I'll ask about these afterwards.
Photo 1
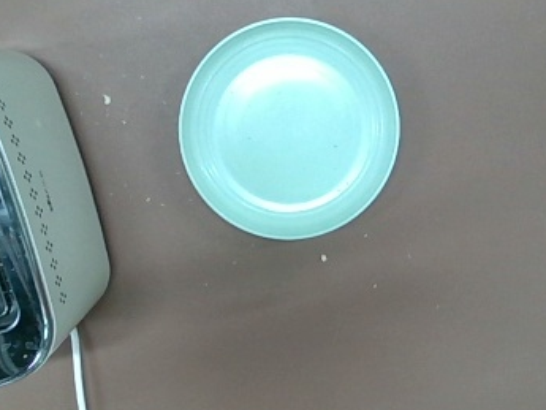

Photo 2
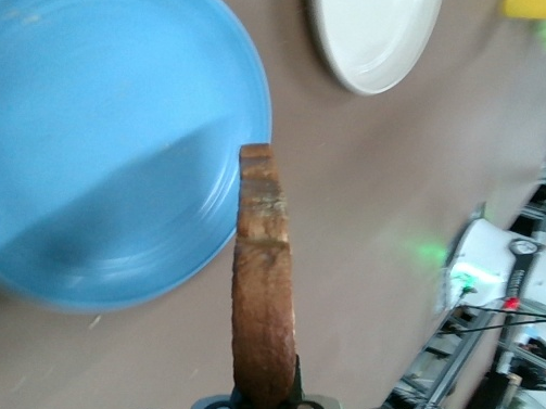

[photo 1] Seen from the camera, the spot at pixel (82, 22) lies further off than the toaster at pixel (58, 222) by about 9 centimetres.
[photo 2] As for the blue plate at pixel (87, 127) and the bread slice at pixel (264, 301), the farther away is the blue plate.
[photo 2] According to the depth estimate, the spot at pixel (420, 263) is 74 centimetres from the camera.
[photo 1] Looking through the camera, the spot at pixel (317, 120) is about 57 centimetres away.
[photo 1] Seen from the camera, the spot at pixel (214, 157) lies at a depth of 57 centimetres.
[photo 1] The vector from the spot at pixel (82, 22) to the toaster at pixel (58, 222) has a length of 20 centimetres.
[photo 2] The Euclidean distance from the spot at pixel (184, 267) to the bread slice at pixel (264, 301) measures 21 centimetres.
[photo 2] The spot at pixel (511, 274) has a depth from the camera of 79 centimetres.
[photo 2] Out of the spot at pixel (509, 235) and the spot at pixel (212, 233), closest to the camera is the spot at pixel (212, 233).
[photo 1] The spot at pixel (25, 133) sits 45 centimetres from the camera.
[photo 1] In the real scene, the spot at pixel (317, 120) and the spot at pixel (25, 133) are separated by 25 centimetres, point to point.
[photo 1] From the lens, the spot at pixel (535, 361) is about 61 centimetres away.
